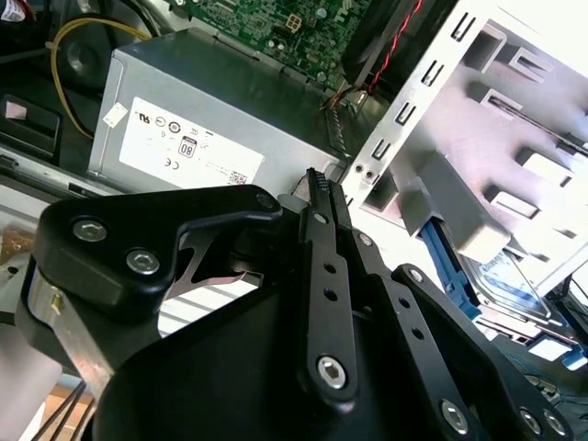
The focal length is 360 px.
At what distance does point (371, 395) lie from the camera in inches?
2.79

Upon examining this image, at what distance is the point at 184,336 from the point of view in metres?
0.07

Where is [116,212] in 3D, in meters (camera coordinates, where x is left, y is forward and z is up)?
(0.040, 0.082, 0.001)

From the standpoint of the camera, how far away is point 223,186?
11.1 centimetres

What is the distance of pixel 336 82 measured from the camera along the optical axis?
1.056 feet

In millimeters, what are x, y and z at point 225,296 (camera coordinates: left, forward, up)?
(88, 474, -102)

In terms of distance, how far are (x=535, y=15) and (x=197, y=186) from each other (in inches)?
12.28

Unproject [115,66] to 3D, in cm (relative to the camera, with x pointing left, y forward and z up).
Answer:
(9.3, 18.9, 7.9)

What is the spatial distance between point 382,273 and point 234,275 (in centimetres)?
4.4

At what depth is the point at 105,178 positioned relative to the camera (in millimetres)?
223

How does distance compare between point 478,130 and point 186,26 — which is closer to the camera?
point 186,26

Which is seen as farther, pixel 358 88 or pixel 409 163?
pixel 409 163

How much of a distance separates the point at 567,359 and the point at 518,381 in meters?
0.28

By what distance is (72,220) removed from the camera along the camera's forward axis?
0.244 ft

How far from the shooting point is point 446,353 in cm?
9.6

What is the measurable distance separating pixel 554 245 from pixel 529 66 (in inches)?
9.07

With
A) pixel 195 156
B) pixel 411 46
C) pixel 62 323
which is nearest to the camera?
pixel 62 323

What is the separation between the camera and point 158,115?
0.20 meters

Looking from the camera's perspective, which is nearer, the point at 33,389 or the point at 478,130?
the point at 478,130

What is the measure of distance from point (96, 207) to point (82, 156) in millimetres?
196

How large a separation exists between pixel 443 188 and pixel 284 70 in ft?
0.58

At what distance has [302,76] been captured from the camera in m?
0.33

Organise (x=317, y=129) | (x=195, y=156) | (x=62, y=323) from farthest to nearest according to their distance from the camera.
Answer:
(x=317, y=129) > (x=195, y=156) > (x=62, y=323)
